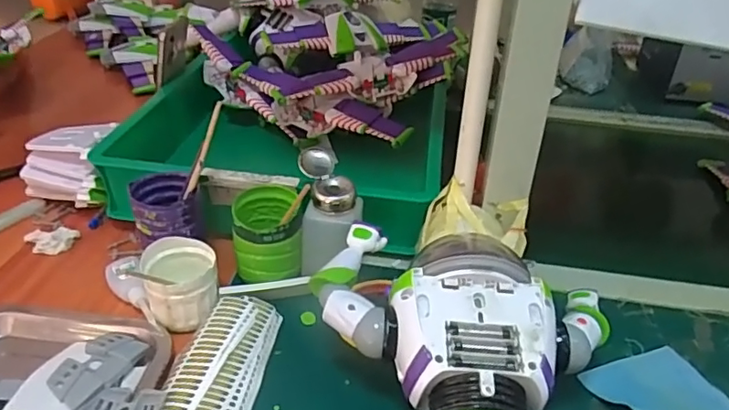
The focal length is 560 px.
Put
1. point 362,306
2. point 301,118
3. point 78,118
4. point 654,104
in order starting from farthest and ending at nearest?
1. point 654,104
2. point 78,118
3. point 301,118
4. point 362,306

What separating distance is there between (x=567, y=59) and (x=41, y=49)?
96.9 centimetres

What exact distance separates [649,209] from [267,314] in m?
1.19

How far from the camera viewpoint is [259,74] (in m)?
0.82

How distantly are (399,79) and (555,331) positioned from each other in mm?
478

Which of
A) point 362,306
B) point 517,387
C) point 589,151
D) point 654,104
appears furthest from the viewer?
point 589,151

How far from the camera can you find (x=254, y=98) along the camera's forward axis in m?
0.80

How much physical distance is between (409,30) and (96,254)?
0.63 m

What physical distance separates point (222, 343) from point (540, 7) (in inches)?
14.20

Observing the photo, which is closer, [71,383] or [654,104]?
[71,383]

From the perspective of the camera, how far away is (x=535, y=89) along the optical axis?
46.1cm

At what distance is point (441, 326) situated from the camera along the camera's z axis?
0.39 meters

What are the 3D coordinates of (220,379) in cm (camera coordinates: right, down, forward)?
(-11.0, 13.3, 42.8)

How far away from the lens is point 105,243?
0.60 metres

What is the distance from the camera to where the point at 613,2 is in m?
0.41

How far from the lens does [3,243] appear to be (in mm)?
583

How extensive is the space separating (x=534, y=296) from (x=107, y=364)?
343 millimetres

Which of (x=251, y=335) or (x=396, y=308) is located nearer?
(x=396, y=308)

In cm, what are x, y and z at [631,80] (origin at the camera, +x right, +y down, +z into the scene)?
(52.4, -24.5, 109.7)

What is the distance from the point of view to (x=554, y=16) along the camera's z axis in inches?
16.74

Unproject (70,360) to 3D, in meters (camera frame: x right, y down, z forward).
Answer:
(-0.237, 0.125, 0.451)

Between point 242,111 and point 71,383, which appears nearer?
point 71,383

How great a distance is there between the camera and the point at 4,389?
0.43 metres
